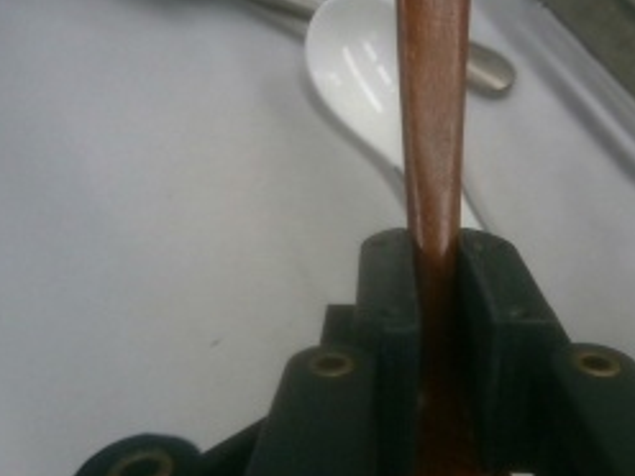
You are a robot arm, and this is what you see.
[INFO] the tabletop seen at (98, 246) vs the wooden spoon seen at (431, 83) nearer camera: wooden spoon
[INFO] deeper of the surface at (221, 26) and the surface at (600, 198): surface at (221, 26)
[INFO] the wooden spoon seen at (431, 83) to the tabletop seen at (98, 246) straight line (mm): 150
[INFO] farther from camera (the surface at (26, 349) vs the surface at (444, 142)): surface at (26, 349)
[INFO] the surface at (62, 308) camera depth (mm): 198
[INFO] depth of the surface at (528, 70) (mm): 209
[INFO] viewer distance to the surface at (62, 244) (mm): 206
